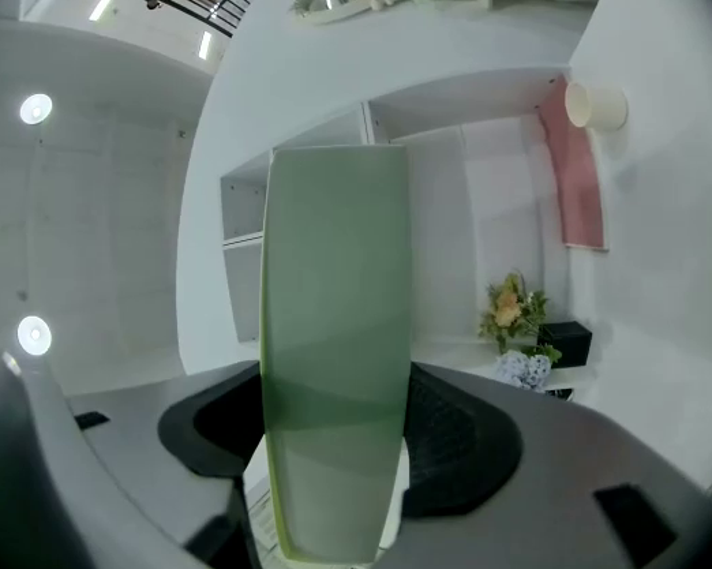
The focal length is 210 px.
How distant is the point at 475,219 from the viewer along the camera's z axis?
568mm

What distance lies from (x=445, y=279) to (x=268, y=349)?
2.153 ft

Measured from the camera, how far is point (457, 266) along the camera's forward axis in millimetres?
619

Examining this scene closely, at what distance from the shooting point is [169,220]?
10.328ft

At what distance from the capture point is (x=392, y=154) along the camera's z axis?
0.072m

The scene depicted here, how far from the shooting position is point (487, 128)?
482 mm

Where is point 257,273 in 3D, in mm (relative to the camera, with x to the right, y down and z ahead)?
(-436, -43, 848)

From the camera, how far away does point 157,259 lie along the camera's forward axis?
296.5 centimetres

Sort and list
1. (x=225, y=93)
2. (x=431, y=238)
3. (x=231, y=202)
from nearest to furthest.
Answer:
(x=431, y=238)
(x=231, y=202)
(x=225, y=93)

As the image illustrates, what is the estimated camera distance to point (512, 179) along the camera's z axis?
49.4cm

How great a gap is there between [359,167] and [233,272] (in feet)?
2.753

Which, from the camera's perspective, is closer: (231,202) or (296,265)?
(296,265)

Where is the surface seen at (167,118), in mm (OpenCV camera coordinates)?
(-3911, -3422, 2433)

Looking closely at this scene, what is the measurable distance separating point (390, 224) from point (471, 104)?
2.096 feet

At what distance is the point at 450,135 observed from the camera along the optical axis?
0.533 metres

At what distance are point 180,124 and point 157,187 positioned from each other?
60.82 inches

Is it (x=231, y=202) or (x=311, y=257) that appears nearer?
(x=311, y=257)

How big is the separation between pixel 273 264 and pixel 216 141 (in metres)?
1.514

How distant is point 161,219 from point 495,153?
5.102 meters

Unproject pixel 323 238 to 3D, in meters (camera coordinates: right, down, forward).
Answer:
(-0.011, -0.016, 0.071)

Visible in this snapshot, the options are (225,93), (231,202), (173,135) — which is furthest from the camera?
(173,135)

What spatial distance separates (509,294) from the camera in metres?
0.499

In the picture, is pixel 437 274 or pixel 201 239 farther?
pixel 201 239
